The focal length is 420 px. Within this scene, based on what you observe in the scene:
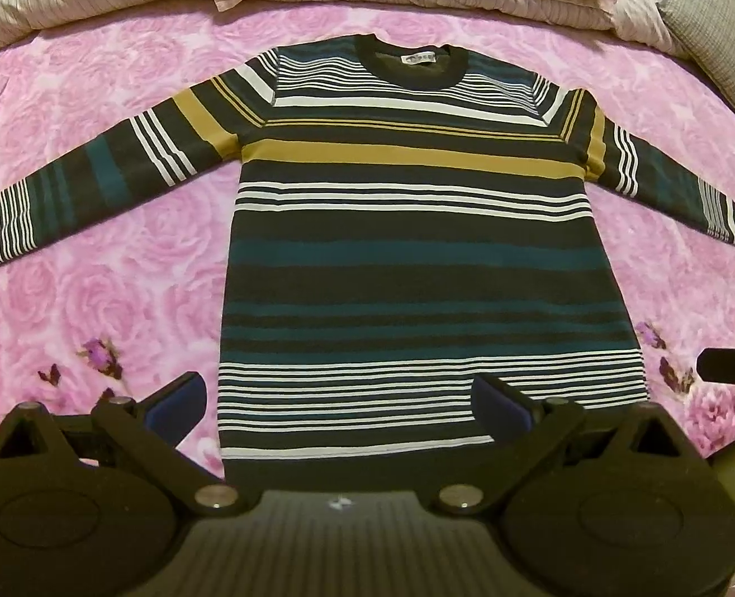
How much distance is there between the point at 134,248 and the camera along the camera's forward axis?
1.317ft

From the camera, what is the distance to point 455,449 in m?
0.364

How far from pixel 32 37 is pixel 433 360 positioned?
3.083ft

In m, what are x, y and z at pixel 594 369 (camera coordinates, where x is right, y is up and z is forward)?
(0.247, -0.078, 0.402)

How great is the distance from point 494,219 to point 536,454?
41.3cm

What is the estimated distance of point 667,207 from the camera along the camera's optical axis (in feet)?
1.672

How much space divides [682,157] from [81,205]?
0.951 m

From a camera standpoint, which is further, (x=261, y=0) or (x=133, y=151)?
(x=261, y=0)

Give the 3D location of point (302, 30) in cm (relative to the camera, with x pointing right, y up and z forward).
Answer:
(-9.7, 42.1, 55.3)

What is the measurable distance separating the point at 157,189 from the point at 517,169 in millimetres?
438

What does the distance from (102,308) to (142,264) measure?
0.215ft

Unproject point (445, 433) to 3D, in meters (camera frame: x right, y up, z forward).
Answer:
(0.073, -0.125, 0.369)

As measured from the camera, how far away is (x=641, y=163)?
0.522 meters

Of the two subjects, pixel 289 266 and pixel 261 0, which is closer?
pixel 289 266

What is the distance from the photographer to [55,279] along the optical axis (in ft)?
1.225

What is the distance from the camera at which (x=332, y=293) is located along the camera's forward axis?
1.331 ft

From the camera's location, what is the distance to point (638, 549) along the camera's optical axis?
4.4cm

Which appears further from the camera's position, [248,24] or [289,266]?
[248,24]

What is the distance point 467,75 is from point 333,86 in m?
0.203

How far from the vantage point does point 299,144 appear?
460 millimetres

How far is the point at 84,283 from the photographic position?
1.243ft
